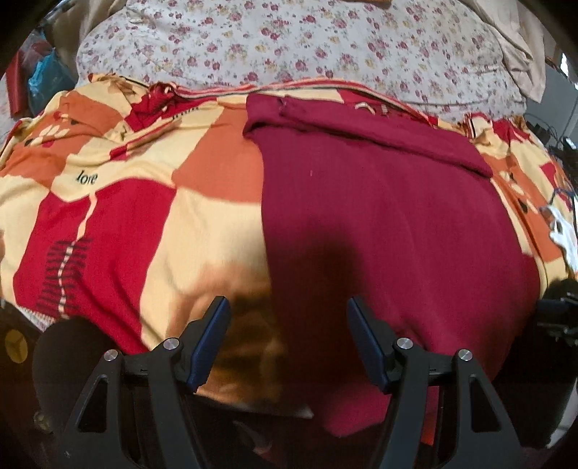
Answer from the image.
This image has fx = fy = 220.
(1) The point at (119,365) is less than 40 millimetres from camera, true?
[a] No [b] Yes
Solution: a
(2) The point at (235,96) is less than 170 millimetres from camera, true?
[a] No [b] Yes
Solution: a
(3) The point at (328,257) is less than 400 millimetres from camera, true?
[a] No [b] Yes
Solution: b
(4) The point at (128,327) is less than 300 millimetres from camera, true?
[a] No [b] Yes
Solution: b
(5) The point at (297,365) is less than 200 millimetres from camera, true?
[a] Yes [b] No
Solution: a
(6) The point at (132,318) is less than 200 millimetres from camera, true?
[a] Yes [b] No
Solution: a
